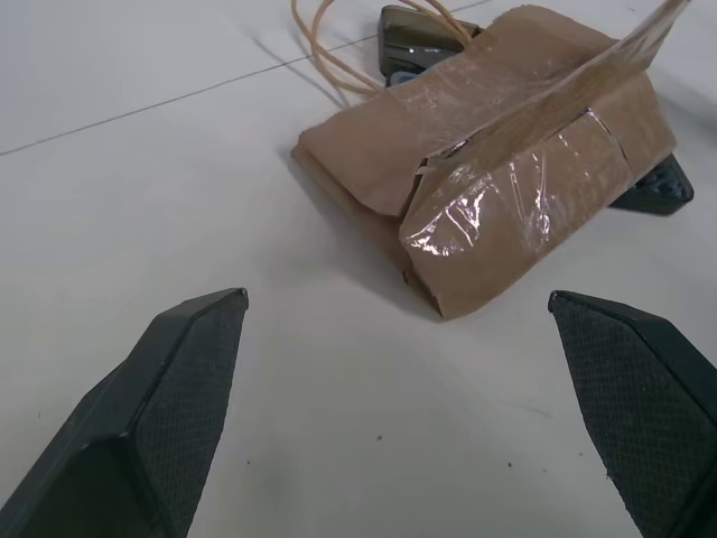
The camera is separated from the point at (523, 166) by 224 mm.
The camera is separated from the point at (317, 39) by 322 mm.
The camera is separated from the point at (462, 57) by 289 mm.
